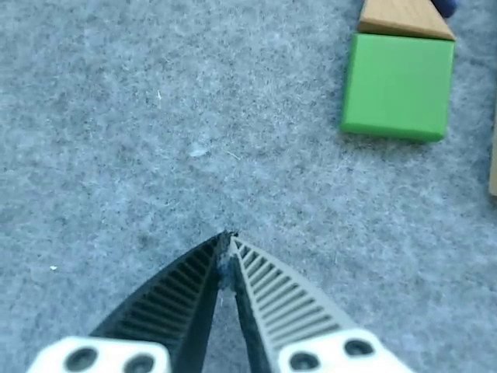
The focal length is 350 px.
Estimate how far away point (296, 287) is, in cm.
9.5
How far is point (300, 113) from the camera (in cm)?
13.4
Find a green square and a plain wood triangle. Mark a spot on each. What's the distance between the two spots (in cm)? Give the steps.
Green square: pixel (397, 91), depth ≈ 12.1 cm
Plain wood triangle: pixel (387, 17), depth ≈ 12.5 cm
Gap across the image ≈ 2.7 cm
Depth gap = 12.5 - 12.1 = 0.4 cm
Total distance = sqrt(gap across the image^2 + depth gap^2) = sqrt(2.7^2 + 0.4^2) = 2.7 cm
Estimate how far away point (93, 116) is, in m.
0.144
